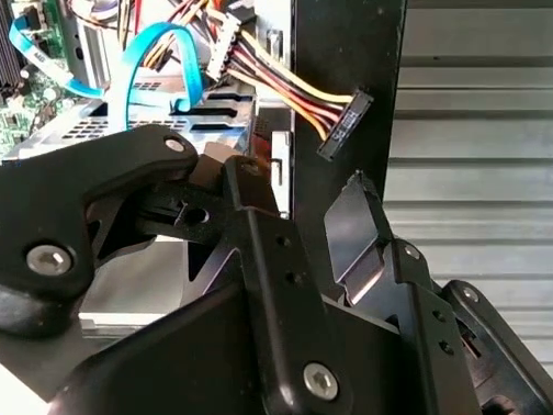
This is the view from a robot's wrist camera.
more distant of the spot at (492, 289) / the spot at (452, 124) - the spot at (492, 289)
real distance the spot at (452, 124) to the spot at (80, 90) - 0.27 m
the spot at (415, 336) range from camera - 0.09 m
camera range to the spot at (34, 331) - 0.06 m
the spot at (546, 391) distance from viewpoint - 0.09 m
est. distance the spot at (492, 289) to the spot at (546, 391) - 0.36 m
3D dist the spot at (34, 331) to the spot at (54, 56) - 0.29 m
